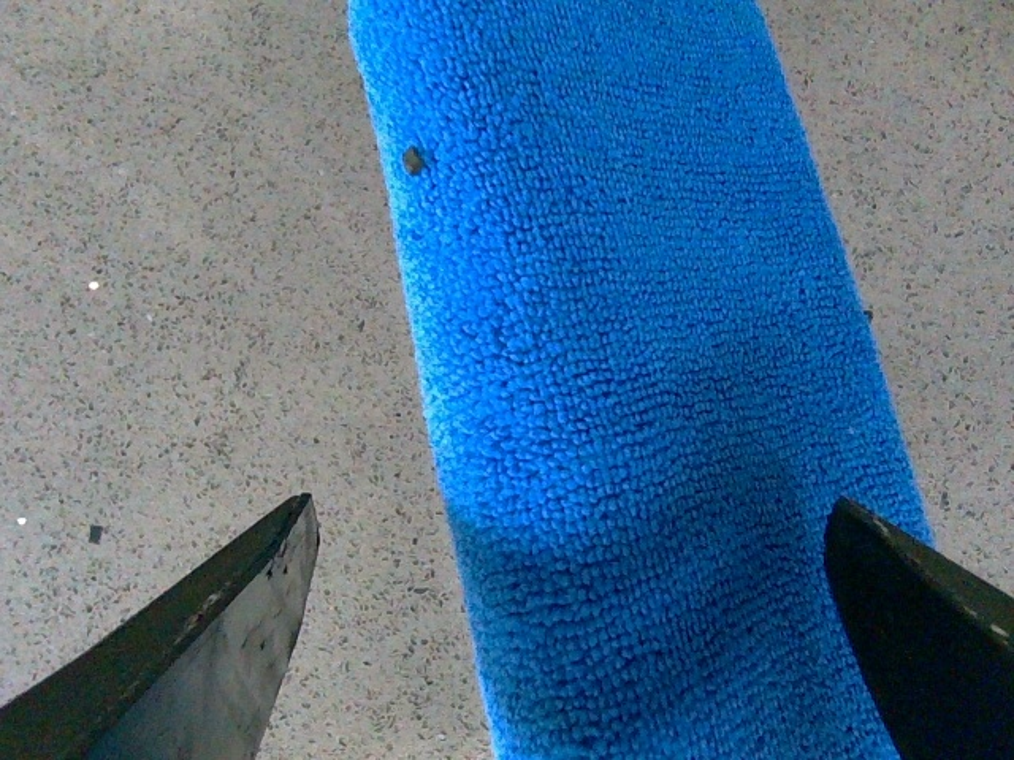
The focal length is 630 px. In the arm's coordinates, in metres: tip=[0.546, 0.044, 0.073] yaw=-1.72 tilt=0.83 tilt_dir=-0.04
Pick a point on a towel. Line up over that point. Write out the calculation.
Towel: at (634, 364)
Spot straight below the gripper: (562, 522)
Offset right in the image ≈ 0.012 m
Offset up in the image ≈ 0.024 m
Image right, in the arm's axes = (cos(yaw), sin(yaw)) = (cos(-1.72), sin(-1.72)) = (-0.149, -0.989)
Image up, in the arm's axes = (-sin(yaw), cos(yaw)) = (0.989, -0.149)
Move = offset right · image right + offset up · image up = 0.012 · (-0.149, -0.989) + 0.024 · (0.989, -0.149) = (0.022, -0.015) m
Target = tip + move = (0.546, 0.044) + (0.022, -0.015) = (0.568, 0.029) m
Length of the move = √(0.022² + (-0.015)²) = 0.027 m
Lined up before moving (within 0.02 m)? 0.027 ≥ 0.02, so no
